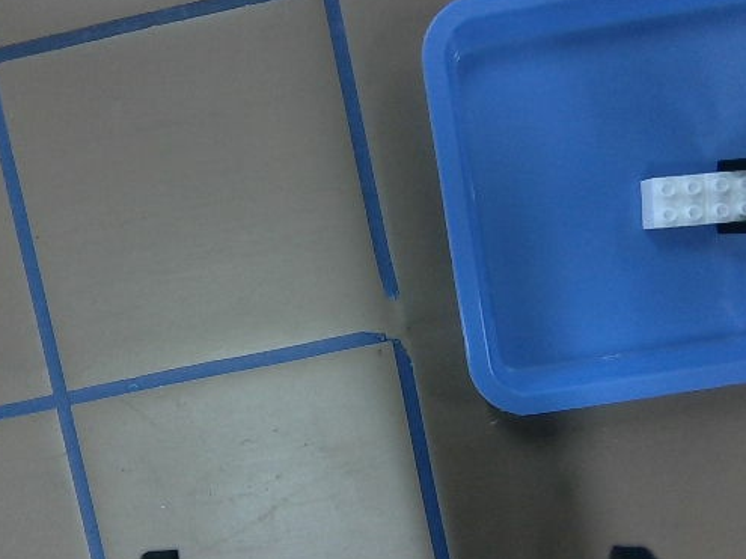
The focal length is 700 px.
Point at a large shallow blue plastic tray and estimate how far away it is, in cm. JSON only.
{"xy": [576, 88], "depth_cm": 45.9}
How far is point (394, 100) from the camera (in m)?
0.465
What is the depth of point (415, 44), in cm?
46.2
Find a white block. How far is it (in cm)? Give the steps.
Pixel: (707, 198)
Opposite edges: (697, 175), (701, 223)
Apparent span = √((701 - 697)² + (223 - 175)²) = 48 px
Actual span ≈ 3.0 cm
Depth = focal length · actual span / apparent span = 700 · 3.0 / 48 = 43.8 cm
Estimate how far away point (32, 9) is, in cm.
47.0
